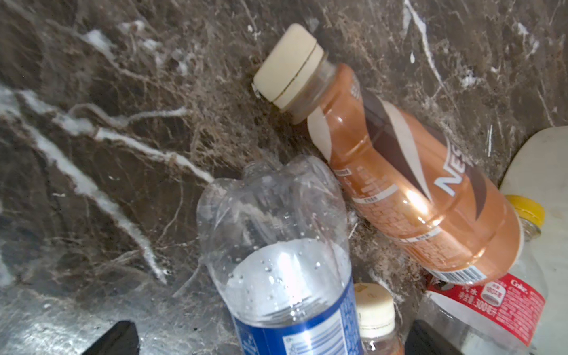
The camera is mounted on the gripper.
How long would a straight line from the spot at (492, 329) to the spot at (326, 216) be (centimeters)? 15.3
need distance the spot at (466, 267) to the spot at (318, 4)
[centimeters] 15.5
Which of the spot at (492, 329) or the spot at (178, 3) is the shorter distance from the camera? spot at (178, 3)
